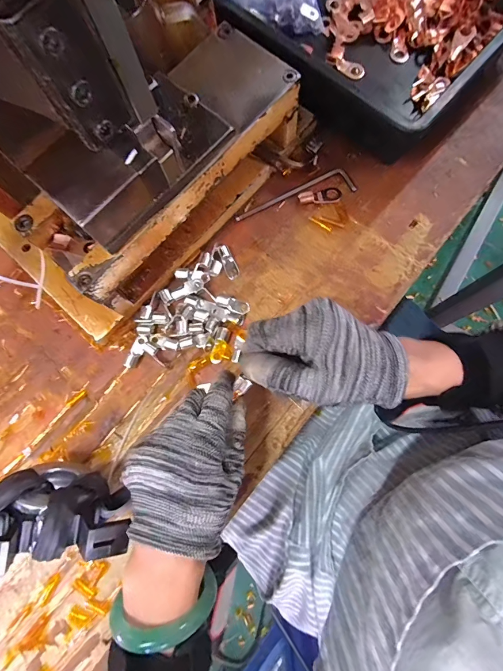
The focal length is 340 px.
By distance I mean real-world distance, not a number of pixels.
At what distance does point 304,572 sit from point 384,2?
61.6cm

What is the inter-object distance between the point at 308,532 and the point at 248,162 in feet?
1.29

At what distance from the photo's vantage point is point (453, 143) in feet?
1.11

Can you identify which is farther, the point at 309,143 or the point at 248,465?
the point at 309,143

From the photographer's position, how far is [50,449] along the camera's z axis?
30.7cm

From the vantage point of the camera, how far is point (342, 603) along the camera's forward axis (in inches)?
9.58

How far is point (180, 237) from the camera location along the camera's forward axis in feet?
1.06

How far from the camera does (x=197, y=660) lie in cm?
21.0

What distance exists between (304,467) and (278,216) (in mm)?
299

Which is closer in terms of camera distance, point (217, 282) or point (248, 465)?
point (248, 465)

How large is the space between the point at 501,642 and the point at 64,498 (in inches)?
10.25

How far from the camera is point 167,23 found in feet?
0.85

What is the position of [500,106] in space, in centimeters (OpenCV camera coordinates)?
(25.3, -23.3, 34.3)

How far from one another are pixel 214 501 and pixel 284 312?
172mm

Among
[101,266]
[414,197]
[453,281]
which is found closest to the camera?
[101,266]

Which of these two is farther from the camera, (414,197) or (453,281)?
(453,281)

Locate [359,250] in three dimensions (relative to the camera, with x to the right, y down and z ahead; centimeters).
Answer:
(10.3, -8.2, 32.3)

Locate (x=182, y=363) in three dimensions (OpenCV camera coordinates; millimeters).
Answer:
(-64, 27, 314)

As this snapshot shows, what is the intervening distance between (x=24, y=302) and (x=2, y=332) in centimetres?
3.5

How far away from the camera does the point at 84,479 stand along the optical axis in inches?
10.27

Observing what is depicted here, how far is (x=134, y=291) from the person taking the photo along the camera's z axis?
312mm

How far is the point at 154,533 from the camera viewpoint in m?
0.21

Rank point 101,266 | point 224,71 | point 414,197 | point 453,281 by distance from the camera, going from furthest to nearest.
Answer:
point 453,281
point 414,197
point 224,71
point 101,266
